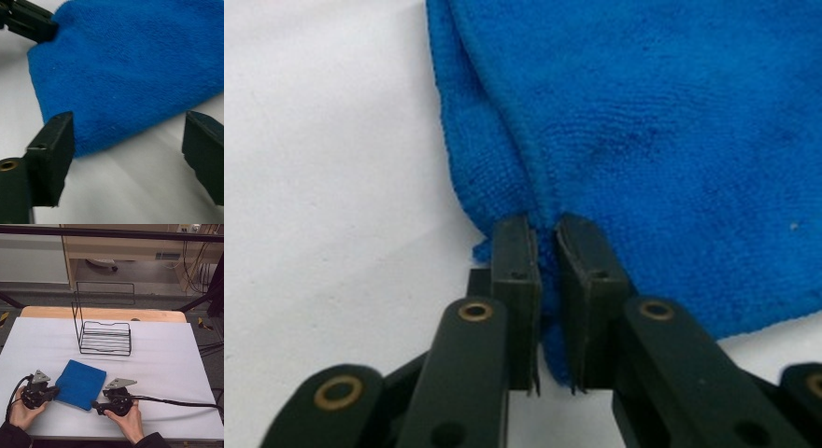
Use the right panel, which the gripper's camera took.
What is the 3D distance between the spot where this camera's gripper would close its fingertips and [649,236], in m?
0.030

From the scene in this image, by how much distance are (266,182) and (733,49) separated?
16.3cm

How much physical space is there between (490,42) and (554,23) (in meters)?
0.025

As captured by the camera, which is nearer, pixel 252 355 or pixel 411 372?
pixel 411 372

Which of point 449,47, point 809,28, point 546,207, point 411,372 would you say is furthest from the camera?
point 809,28

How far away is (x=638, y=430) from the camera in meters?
0.067

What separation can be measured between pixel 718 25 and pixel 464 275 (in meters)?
0.130

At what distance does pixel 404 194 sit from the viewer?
0.124 meters

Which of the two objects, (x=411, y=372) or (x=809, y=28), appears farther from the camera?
(x=809, y=28)

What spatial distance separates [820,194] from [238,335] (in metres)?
0.162

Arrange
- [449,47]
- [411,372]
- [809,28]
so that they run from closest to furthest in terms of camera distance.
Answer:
[411,372]
[449,47]
[809,28]

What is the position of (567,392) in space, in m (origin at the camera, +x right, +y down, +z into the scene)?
(0.011, 0.044, 0.105)

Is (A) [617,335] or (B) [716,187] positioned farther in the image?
(B) [716,187]

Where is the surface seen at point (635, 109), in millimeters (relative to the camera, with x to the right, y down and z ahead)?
(32, -33, 118)

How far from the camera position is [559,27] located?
0.136m

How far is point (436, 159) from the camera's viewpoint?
5.14 inches

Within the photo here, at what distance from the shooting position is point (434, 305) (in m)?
0.112

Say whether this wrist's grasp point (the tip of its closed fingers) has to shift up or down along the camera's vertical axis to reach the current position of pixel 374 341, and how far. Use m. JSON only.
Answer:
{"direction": "down", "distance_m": 0.024}

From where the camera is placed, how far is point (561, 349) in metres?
0.092

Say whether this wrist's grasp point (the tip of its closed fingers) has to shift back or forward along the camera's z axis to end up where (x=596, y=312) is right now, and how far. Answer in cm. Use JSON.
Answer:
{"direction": "back", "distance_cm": 4.0}

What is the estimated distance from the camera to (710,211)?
108mm

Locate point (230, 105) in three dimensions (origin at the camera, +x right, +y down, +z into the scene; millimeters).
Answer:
(-98, -40, 130)

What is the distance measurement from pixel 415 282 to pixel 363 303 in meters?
0.015

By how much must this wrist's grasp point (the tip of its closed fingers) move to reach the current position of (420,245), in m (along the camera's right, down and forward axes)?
(-0.033, -0.001, 0.004)

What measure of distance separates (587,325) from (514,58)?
0.087 metres

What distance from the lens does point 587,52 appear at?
13.0 cm

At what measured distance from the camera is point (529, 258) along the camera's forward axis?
0.269 ft
